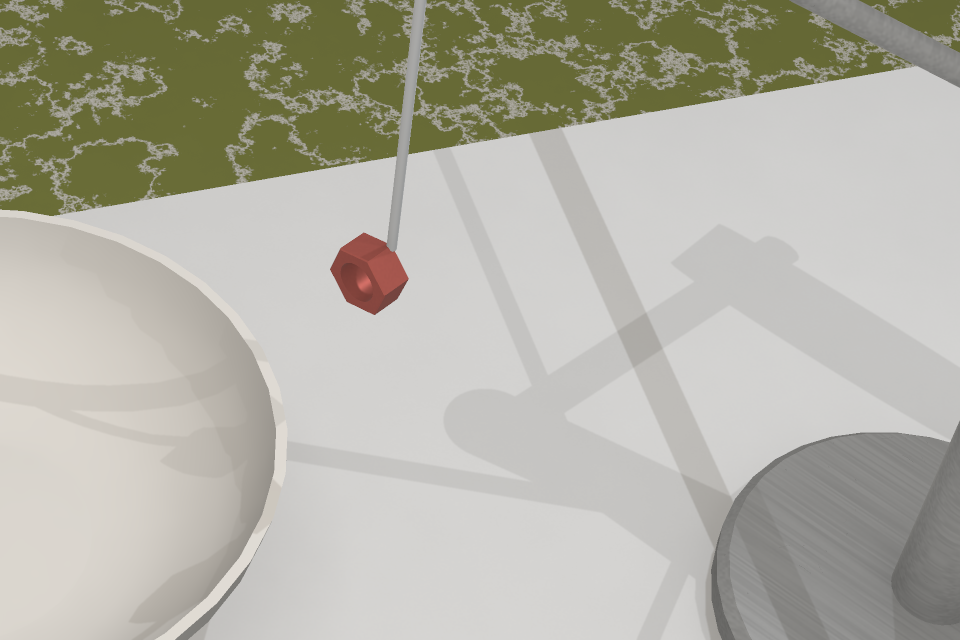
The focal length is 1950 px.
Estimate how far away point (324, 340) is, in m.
0.61
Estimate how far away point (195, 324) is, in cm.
55.5
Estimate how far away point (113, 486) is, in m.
0.55
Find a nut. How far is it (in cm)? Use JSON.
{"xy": [369, 273], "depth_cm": 46.4}
